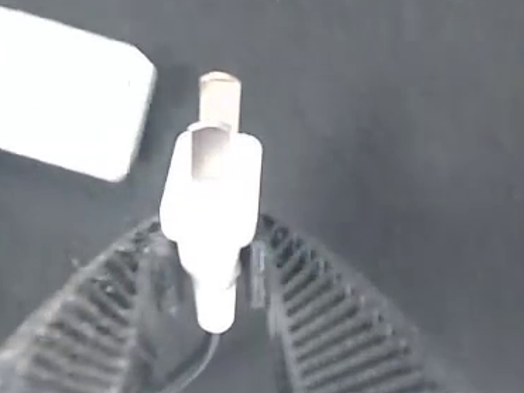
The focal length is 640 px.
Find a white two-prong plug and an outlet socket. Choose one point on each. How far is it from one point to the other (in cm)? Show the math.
White two-prong plug: at (213, 185), depth: about 11.6 cm
Outlet socket: at (24, 103), depth: about 15.2 cm
Offset in the image plane: about 5.0 cm
Depth offset = 15.2 - 11.6 = 3.6 cm
Distance = sqrt(offset in the image plane^2 + depth offset^2) = sqrt(5.0^2 + 3.6^2) = 6.2 cm
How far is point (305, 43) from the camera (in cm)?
17.7
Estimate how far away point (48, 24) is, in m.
0.154
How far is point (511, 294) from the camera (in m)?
0.189
